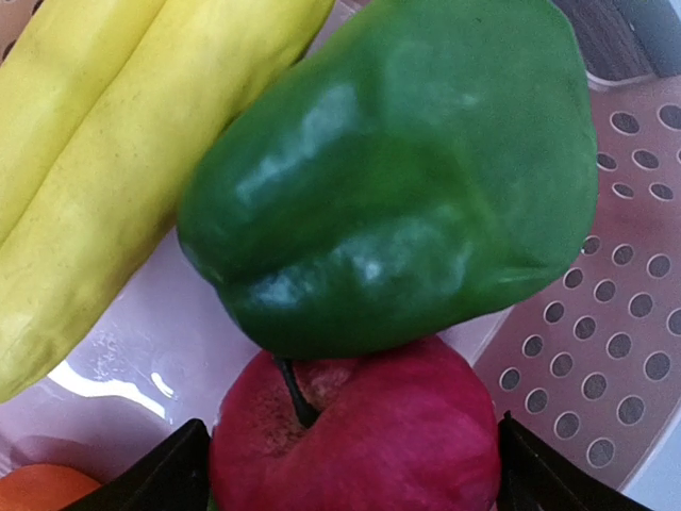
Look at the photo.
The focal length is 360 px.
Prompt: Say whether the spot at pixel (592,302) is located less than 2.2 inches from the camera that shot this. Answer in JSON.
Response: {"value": false}

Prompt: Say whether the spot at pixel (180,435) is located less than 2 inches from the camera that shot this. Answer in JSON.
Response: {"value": false}

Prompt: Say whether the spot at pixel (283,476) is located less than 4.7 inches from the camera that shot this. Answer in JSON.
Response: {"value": true}

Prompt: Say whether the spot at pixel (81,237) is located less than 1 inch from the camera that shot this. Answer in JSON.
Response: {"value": false}

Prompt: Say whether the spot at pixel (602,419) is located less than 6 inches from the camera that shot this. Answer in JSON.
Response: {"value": true}

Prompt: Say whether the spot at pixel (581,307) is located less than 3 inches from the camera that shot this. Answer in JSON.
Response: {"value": false}

